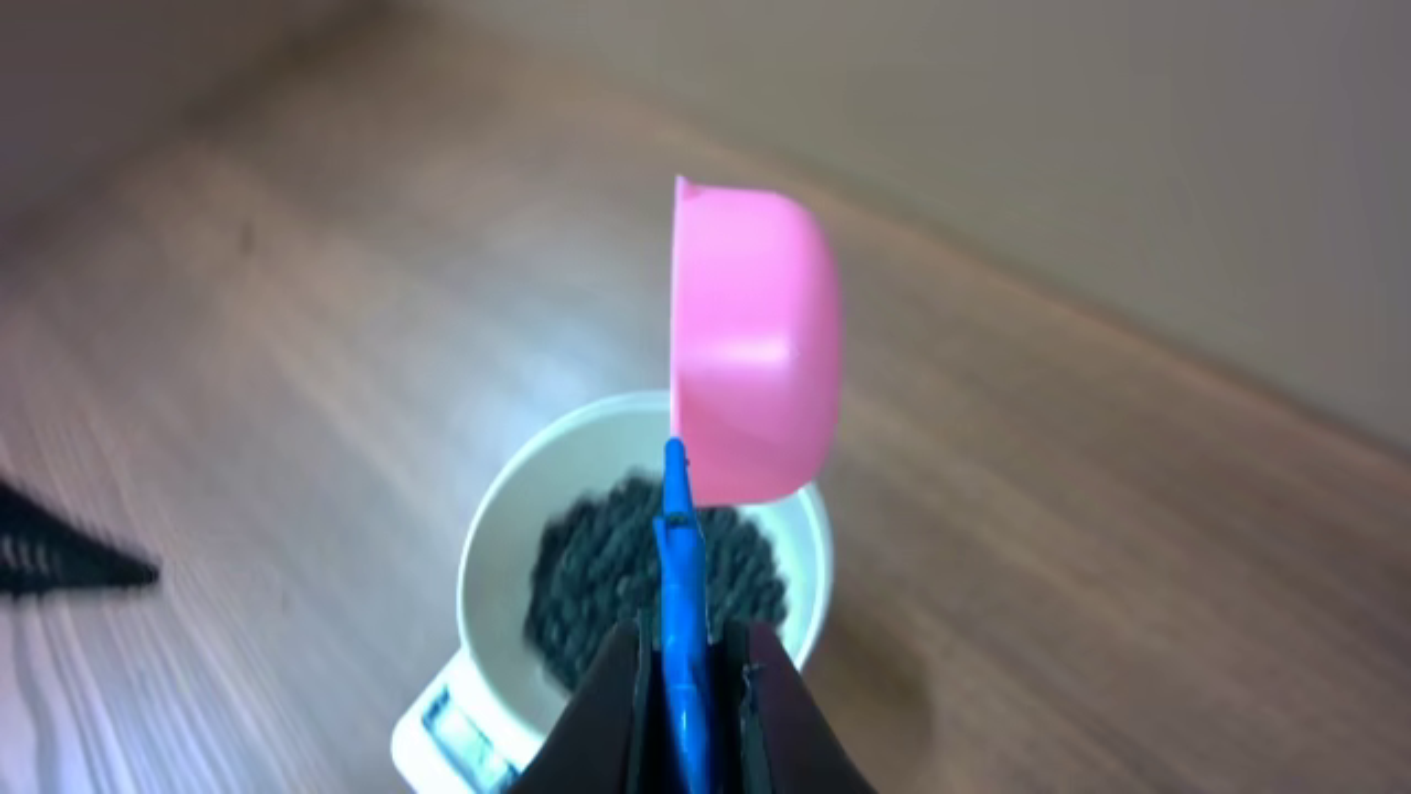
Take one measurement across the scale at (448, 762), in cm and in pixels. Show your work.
Actual span ≈ 4.9 cm
Edges: (392, 760), (475, 723)
Span in the image = √((475 − 392)² + (760 − 723)²) = 91 px
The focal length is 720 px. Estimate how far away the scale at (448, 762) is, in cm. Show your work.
Distance from the camera = focal length × actual span / span in the image = 720 × 4.9 / 91 = 38.8 cm
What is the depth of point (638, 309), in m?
0.523
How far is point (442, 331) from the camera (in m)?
0.543
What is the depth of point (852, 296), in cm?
49.9
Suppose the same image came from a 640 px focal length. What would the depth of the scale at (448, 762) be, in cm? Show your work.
Distance from the camera = focal length × actual span / span in the image = 640 × 4.9 / 91 = 34.5 cm
